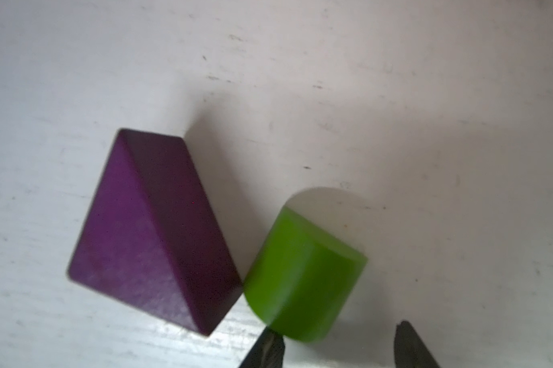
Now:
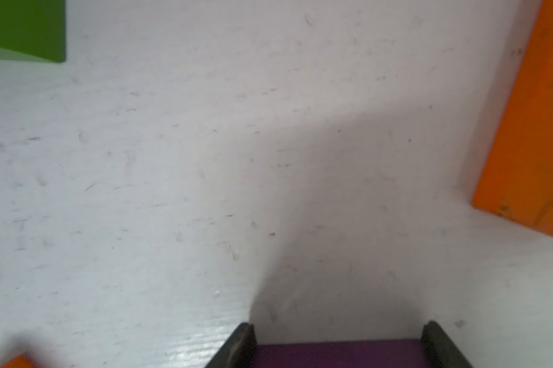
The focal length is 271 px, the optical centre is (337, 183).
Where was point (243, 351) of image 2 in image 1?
on the gripper
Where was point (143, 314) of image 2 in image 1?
out of view
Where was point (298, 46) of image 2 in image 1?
out of view
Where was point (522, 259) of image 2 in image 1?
out of view
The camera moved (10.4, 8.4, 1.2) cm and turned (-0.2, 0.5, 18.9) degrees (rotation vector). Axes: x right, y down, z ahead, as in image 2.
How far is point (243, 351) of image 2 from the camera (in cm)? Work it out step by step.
Same point in image 1: it moves with the camera, so can't triangulate
Depth ≈ 8.3 cm
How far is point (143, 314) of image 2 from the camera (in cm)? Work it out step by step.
Same point in image 1: out of view, so can't triangulate
Depth ≈ 9.6 cm
